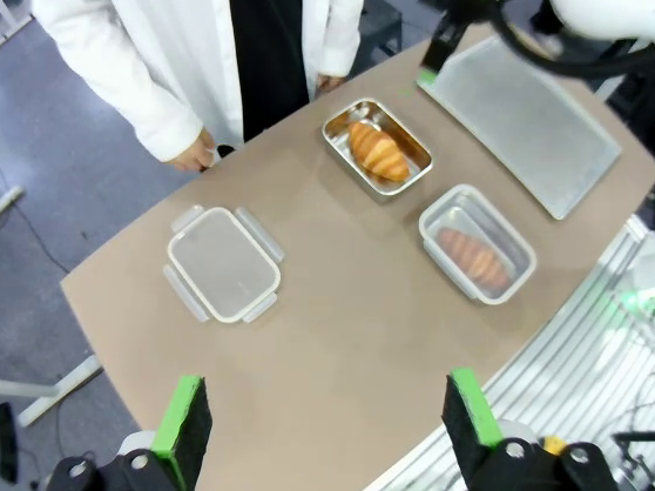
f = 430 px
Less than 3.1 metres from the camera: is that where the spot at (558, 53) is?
yes
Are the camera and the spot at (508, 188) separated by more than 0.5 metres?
yes
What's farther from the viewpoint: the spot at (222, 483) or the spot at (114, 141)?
The spot at (114, 141).
